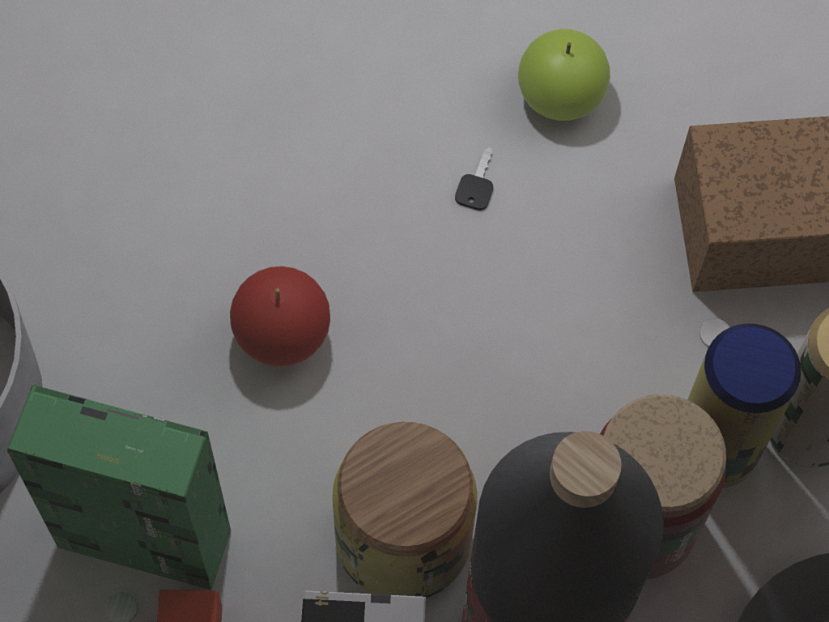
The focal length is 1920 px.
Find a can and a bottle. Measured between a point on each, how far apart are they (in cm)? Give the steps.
Can: pixel (746, 391), depth: about 104.0 cm
Bottle: pixel (563, 534), depth: about 86.0 cm
Gap in the image plane: about 12.7 cm
Depth gap = 104.0 - 86.0 = 18.0 cm
Straight-line distance = sqrt(gap in the image plane^2 + depth gap^2) = sqrt(12.7^2 + 18.0^2) = 22.0 cm
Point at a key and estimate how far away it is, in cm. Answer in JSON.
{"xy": [476, 186], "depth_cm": 123.7}
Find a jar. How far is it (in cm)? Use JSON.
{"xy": [404, 510], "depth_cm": 104.6}
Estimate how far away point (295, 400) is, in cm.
117.8
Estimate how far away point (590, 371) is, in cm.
118.9
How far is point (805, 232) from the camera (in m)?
1.152
